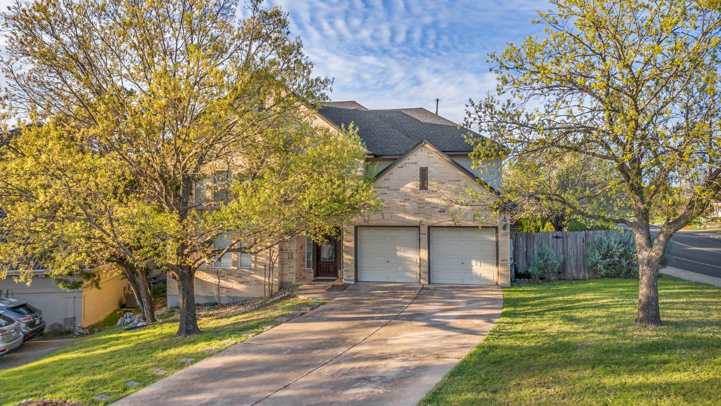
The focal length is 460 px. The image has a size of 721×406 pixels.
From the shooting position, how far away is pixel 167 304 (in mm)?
18734

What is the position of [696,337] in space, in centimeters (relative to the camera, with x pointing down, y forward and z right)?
(252, 856, 629)

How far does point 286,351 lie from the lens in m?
9.88

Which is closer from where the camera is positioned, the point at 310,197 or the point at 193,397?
the point at 193,397

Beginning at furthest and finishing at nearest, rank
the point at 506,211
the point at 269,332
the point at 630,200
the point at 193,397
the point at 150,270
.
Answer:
the point at 150,270 > the point at 506,211 > the point at 269,332 > the point at 630,200 > the point at 193,397

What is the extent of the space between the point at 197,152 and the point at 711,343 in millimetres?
11317

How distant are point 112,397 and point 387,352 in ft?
16.8

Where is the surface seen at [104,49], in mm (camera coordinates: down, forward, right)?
(-3700, 11070, -6187)

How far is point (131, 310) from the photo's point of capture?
20.9 metres

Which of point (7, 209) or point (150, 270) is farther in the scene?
point (150, 270)

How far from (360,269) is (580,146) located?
10042 mm

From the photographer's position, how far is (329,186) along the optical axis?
40.0 ft

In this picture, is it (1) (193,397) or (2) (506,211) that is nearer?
(1) (193,397)

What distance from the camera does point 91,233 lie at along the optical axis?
10906 millimetres

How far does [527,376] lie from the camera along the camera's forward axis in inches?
290

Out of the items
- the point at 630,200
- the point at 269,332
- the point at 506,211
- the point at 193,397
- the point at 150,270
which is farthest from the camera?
the point at 150,270

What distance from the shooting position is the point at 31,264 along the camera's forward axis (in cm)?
1159

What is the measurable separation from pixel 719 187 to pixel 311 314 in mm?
9921

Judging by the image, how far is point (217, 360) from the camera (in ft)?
31.4

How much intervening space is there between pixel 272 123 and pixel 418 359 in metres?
6.89

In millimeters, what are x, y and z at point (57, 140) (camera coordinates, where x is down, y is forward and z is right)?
(-1417, 10445, -6911)

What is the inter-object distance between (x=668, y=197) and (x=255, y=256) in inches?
540

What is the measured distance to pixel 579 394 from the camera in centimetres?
654
